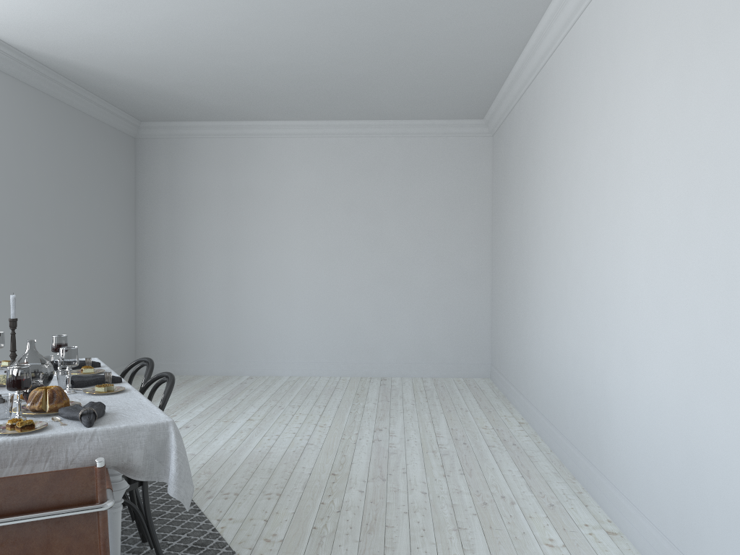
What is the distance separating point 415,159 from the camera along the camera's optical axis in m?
8.41

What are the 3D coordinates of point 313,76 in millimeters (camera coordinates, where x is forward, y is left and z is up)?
(6427, 562, 2011)

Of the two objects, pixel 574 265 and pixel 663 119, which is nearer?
pixel 663 119

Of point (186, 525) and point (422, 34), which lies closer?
point (186, 525)

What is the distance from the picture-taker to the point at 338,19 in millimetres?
4953

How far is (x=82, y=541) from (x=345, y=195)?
22.1 feet

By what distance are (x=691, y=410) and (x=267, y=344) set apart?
252 inches

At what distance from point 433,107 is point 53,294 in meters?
4.67

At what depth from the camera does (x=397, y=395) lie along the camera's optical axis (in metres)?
7.20

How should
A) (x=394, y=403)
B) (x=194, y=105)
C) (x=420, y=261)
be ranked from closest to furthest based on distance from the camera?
(x=394, y=403) < (x=194, y=105) < (x=420, y=261)

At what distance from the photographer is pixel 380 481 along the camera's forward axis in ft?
14.1

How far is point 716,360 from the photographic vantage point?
2.51 metres

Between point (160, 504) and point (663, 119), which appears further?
point (160, 504)

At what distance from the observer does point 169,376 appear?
311 centimetres

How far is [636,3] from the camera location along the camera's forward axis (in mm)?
3369

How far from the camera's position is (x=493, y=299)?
823 centimetres

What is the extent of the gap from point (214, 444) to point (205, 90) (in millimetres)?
3841

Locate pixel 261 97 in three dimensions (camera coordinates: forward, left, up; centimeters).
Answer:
(719, 122, 202)

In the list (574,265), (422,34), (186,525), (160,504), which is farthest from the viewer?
(422,34)

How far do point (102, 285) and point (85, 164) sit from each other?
4.69 ft

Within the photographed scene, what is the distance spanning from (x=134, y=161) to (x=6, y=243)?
3.05 meters

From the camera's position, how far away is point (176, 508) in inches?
149

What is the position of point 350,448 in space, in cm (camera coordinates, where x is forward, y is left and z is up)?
(508, 15, -135)
